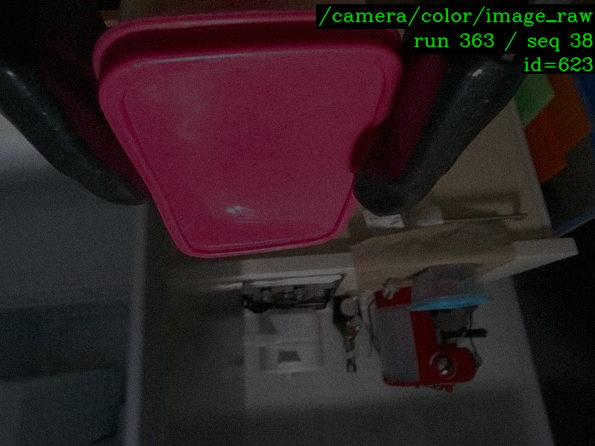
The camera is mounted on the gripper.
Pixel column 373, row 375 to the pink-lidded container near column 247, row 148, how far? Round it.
123 cm

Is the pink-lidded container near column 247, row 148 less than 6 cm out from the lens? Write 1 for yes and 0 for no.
0

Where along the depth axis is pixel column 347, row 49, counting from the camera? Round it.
6 cm

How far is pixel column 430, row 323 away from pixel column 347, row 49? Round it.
107 cm

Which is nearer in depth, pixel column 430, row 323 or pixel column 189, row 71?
pixel column 189, row 71

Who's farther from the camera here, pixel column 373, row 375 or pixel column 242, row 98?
pixel column 373, row 375

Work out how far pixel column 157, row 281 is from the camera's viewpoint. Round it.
35 cm

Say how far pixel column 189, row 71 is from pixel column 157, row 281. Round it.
32 cm

